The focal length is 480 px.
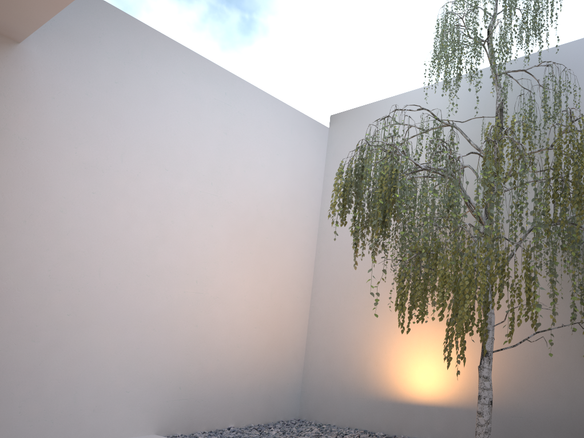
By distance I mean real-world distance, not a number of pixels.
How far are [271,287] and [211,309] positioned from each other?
68 cm

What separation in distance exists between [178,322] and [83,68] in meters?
2.02

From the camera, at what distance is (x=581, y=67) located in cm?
361

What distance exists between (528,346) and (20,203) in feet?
12.0

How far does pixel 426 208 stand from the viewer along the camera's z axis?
2.66m

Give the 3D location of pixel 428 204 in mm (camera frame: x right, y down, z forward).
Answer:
(781, -90, 2774)

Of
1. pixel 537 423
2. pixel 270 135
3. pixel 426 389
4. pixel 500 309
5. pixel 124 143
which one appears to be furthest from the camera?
pixel 270 135

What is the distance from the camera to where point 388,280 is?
4.57 meters

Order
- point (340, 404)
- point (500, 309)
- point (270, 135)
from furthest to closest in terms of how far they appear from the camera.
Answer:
point (270, 135)
point (340, 404)
point (500, 309)

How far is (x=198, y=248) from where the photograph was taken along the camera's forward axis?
14.8ft

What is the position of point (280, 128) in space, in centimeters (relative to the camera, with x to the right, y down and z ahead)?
(-12, -93, 528)

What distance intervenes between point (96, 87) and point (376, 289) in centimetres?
278

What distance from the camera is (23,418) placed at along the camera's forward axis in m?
3.57

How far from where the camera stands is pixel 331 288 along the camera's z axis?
5.10m

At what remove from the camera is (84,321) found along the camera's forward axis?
387 centimetres

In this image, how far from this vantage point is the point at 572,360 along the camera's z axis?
309 centimetres

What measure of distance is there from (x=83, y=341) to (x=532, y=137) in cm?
373

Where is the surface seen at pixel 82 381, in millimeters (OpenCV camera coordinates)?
(-1398, 1141, 3805)

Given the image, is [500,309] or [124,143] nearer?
[500,309]

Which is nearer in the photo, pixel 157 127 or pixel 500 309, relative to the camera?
pixel 500 309

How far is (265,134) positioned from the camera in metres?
5.13

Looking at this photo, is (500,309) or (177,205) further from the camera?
(177,205)

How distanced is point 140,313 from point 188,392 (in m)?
0.78
